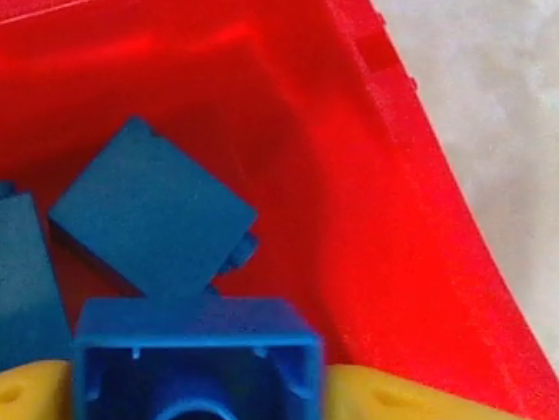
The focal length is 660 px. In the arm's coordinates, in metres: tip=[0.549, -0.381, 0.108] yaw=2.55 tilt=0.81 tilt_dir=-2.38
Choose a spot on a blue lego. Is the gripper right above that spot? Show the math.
Blue lego: pixel (196, 402)
Where the gripper would land: (198, 396)
Offset right in the image ≈ -0.004 m
Offset up in the image ≈ 0.000 m
Image right, in the arm's axes = (cos(yaw), sin(yaw)) = (cos(2.55), sin(2.55)) = (-0.830, 0.558)
Image up, in the arm's axes = (-sin(yaw), cos(yaw)) = (-0.558, -0.830)
Move = offset right × image right + offset up × image up = -0.004 × (-0.830, 0.558) + 0.000 × (-0.558, -0.830) = (0.003, -0.002) m
Target = tip + move = (0.549, -0.381) + (0.003, -0.002) = (0.552, -0.383) m
Length of the move = √(0.003² + (-0.002)²) = 0.004 m
Lined up (within 0.02 m)? 0.004 < 0.02, so yes
